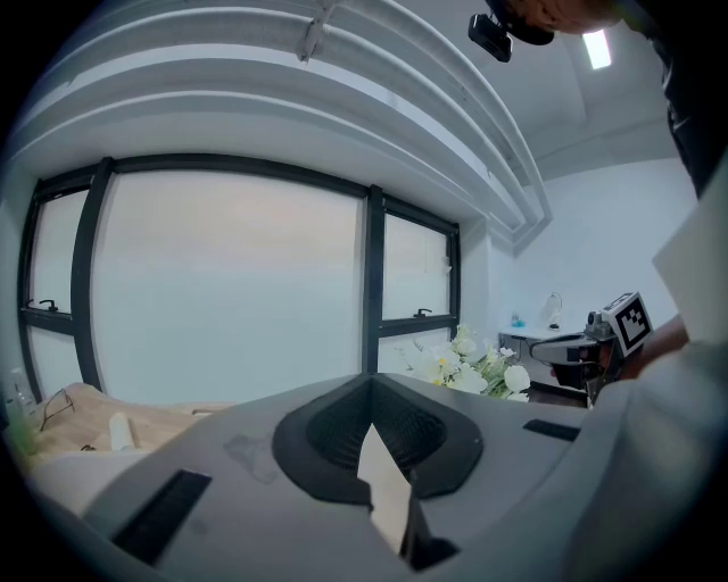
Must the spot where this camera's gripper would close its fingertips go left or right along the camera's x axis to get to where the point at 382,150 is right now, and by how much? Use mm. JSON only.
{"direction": "right", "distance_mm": 74}

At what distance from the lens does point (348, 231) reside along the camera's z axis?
0.971m

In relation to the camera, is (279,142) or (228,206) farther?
(228,206)

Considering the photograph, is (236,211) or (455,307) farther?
(455,307)

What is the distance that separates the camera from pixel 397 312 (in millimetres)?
1121

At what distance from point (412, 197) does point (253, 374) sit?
1386 millimetres

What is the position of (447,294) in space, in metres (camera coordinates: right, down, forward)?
(0.713, 0.041, 1.409)

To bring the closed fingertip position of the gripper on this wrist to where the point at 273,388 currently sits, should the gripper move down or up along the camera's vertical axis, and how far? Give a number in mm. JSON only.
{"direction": "down", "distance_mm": 449}

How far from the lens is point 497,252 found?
4.535ft

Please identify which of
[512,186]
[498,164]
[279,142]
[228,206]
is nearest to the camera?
[279,142]

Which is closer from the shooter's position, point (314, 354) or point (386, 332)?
point (314, 354)

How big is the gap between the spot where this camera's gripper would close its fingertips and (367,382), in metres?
0.013

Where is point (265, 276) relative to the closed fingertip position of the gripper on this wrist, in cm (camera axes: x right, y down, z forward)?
(-48.0, -11.8, 63.6)

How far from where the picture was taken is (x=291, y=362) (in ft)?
2.638

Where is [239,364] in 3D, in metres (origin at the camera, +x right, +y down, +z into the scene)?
(-0.598, 0.353, 0.673)

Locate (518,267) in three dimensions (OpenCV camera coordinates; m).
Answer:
(1.873, -0.279, 1.696)

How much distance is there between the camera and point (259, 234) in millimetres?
729

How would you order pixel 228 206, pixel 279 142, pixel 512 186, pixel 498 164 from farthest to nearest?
1. pixel 512 186
2. pixel 498 164
3. pixel 228 206
4. pixel 279 142

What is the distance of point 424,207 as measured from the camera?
3.817ft

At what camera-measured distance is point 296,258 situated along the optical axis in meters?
0.821

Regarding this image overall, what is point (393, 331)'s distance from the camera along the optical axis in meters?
1.052

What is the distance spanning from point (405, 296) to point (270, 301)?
0.828 metres

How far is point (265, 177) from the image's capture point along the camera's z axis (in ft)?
2.370

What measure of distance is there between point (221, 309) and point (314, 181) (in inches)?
31.35

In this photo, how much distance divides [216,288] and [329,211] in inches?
27.25

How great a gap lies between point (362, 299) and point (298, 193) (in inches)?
27.15

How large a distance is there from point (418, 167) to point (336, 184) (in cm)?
46.1
